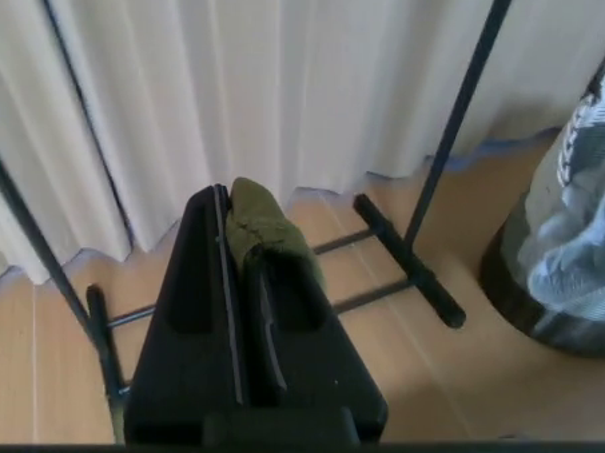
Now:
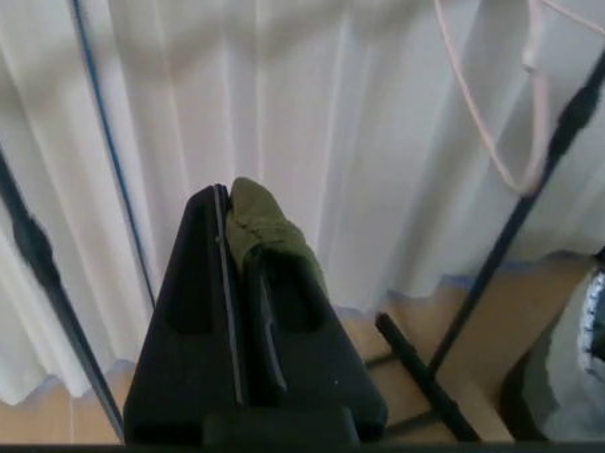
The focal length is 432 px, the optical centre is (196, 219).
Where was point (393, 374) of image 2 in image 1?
[368, 249]
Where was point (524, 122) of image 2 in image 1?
out of view
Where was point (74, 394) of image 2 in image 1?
[35, 282]
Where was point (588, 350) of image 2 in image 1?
[566, 165]
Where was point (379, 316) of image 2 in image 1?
[357, 197]
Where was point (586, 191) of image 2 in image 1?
[583, 45]
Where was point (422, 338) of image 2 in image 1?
[401, 215]
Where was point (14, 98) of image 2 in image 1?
out of view
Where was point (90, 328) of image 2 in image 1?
[43, 203]
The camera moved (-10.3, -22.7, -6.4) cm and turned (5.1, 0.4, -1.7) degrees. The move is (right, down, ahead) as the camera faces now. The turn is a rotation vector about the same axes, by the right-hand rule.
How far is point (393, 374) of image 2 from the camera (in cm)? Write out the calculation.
In image 1: (368, 249)
Lens distortion: small
Corrected for the turn = (368, 249) rotated by (-5.1, -0.4, 1.7) degrees = (365, 293)
Shift in y = 293 - 374 = -81 px
Pixels from centre = 293 - 219 = 74 px
Depth = (focal length * move down - pixels from centre * move ahead) / shift = (432 * (-22.7) - 74 * (-6.4)) / (-81) = (-9806.4 - (-473.6)) / (-81) = -9332.8 / (-81) = 115.2 cm
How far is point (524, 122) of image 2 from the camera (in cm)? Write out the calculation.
In image 1: out of view, so can't triangulate
Depth by eye ~ 92.2 cm
